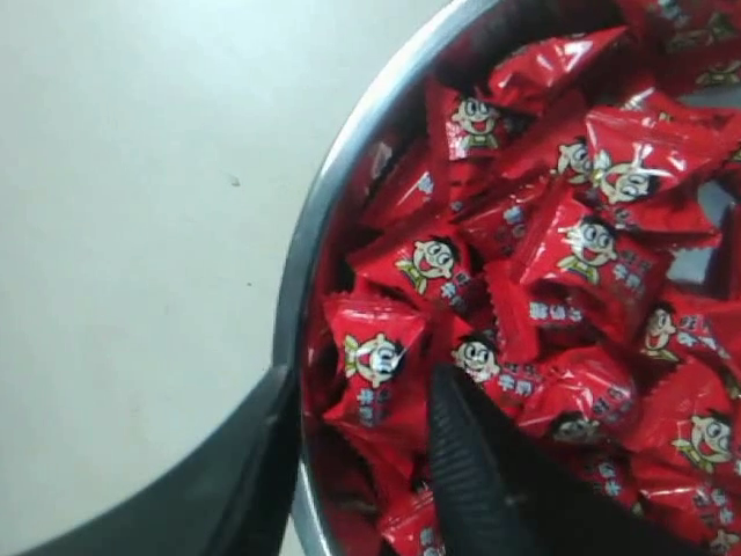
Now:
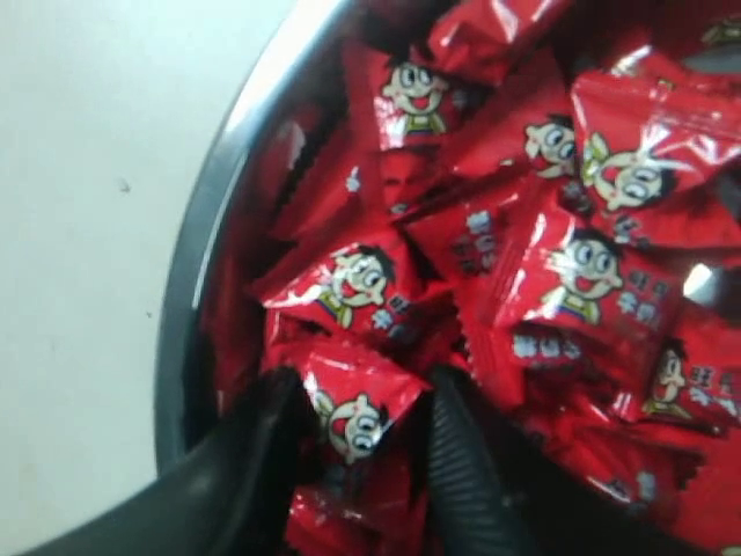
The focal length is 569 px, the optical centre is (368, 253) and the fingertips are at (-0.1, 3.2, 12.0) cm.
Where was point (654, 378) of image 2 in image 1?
[646, 330]
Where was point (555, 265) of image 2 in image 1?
[568, 240]
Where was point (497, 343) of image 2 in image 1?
[521, 296]
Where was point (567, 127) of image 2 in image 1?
[587, 146]
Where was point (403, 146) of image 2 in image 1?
[466, 157]
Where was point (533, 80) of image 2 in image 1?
[565, 112]
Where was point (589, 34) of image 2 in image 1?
[609, 79]
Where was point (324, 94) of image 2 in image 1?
[410, 118]
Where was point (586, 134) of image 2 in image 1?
[595, 150]
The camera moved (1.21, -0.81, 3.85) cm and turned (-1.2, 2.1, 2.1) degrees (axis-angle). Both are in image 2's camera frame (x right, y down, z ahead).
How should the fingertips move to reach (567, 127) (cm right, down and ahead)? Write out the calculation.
Match in image 1: (587, 146)
Lens distortion: small
Corrected for the turn = (587, 146) rotated by (1.2, -2.1, -2.1) degrees = (560, 128)
Shift in x = 560 − 567 = -7 px, too small to triangulate
Depth by eye ≈ 10.6 cm
Right of the camera = (x − centre x) × depth / focal length = (567 − 368) × 10.6 / 569 = 3.7 cm
Down from the camera = (y − centre y) × depth / focal length = (127 − 253) × 10.6 / 569 = -2.3 cm
Offset = (right, down, depth) − fingertips = (3.7, -2.3, 10.6) − (-0.1, 3.2, 12.0) = (3.8, -5.5, -1.4) cm
Would the fingertips close on that exact spot? no
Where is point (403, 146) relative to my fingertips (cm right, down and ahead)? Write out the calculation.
Match in image 1: (466, 157)
Lens distortion: small
Corrected for the turn = (466, 157) rotated by (1.2, -2.1, -2.1) degrees = (441, 142)
Shift in x = 441 − 403 = 38 px
Pixels from centre = 441 − 368 = 73 px
Depth = (focal length × move right − pixels from centre × move ahead) / shift = (569 × 1.21 − 73 × 3.85) / 38 = (688.49 − 281.05) / 38 = 407.44 / 38 = 10.7 cm
Right of the camera = (x − centre x) × depth / focal length = (403 − 368) × 10.7 / 569 = 0.7 cm
Down from the camera = (y − centre y) × depth / focal length = (146 − 253) × 10.7 / 569 = -2.0 cm
Offset = (right, down, depth) − fingertips = (0.7, -2.0, 10.7) − (-0.1, 3.2, 12.0) = (0.8, -5.2, -1.3) cm
Would the fingertips close on that exact spot? no
